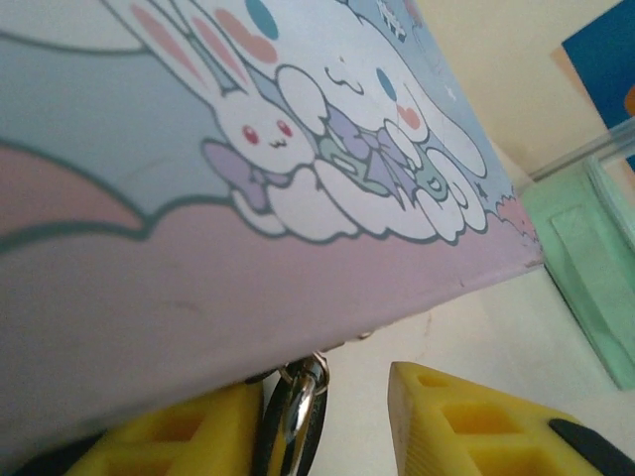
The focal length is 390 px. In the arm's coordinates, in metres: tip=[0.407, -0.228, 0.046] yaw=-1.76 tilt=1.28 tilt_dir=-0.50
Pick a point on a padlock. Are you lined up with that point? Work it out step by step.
Padlock: pixel (299, 409)
Where the gripper would land if lowered vertically: (325, 380)
Gap right in the image ~ -0.008 m
Gap up in the image ~ -0.009 m
Image right, in the arm's axes = (cos(yaw), sin(yaw)) = (cos(-1.76), sin(-1.76)) = (-0.188, -0.982)
Image up, in the arm's axes = (-sin(yaw), cos(yaw)) = (0.982, -0.188)
Move = gap right * image right + gap up * image up = -0.008 * (-0.188, -0.982) + (-0.009) * (0.982, -0.188) = (-0.007, 0.010) m
Goal = tip + move = (0.407, -0.228) + (-0.007, 0.010) = (0.400, -0.218) m
Length of the move = sqrt((-0.007)**2 + 0.010**2) = 0.012 m
Lined up (within 0.02 m)? 0.012 < 0.02, so yes
